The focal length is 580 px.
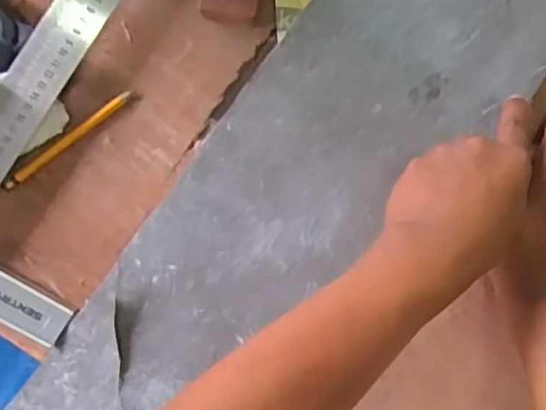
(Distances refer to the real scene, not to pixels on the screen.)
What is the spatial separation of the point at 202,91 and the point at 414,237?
0.769 ft

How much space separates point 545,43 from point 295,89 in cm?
21.0

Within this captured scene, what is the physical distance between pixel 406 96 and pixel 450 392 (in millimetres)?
249

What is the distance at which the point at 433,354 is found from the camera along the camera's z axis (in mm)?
463

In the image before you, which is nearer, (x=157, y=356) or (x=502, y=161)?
(x=502, y=161)

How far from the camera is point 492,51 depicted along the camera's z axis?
0.476 metres

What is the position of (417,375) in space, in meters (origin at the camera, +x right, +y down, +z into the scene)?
(0.121, 0.142, 0.463)

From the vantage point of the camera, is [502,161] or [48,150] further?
[48,150]

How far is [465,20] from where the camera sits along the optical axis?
18.73 inches

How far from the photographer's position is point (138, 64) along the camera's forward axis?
0.501 m

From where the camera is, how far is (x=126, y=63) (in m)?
0.498

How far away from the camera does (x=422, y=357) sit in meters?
0.464

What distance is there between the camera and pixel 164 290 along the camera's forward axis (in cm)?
48.4

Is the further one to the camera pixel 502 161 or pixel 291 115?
pixel 291 115

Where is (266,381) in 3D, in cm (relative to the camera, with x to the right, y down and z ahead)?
(-0.3, 8.7, 27.8)

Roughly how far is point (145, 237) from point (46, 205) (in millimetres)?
85

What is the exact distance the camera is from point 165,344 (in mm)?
488

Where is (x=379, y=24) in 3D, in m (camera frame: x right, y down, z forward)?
(0.088, -0.144, 0.473)

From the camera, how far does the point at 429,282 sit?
1.071 ft

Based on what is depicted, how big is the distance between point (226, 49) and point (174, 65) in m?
0.045

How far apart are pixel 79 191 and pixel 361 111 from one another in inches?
9.45
